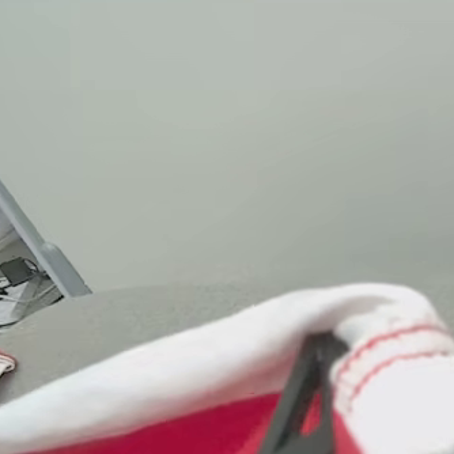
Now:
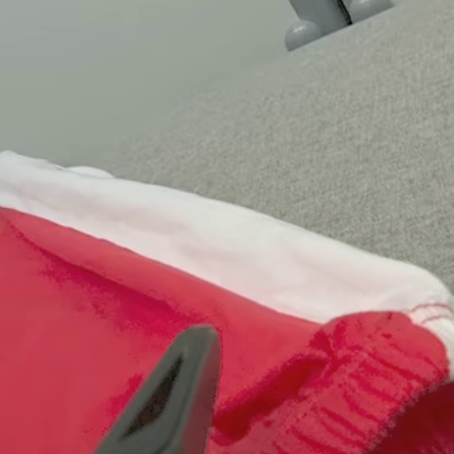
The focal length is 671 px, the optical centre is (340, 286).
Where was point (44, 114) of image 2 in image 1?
[346, 183]
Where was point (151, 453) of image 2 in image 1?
on the gripper
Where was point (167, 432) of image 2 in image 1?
on the gripper
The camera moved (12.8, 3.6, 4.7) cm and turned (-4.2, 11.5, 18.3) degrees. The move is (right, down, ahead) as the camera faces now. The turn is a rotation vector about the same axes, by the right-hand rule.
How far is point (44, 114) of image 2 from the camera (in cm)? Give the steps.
Same point in image 1: (346, 183)
Lens distortion: small
With the camera's turn undone = (346, 183) rotated by (4.2, -11.5, -18.3) degrees = (169, 155)
Shift in x = 169 − 44 = 125 px
Pixels from centre = 169 − 340 = -171 px
Depth = (focal length × move right − pixels from centre × move ahead) / shift = (671 × 12.8 − (-171) × 4.7) / 125 = (8588.8 − (-803.7)) / 125 = 9392.5 / 125 = 75.1 cm
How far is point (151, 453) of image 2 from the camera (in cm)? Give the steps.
Same point in image 1: it moves with the camera, so can't triangulate
Depth by eye ≈ 8.0 cm
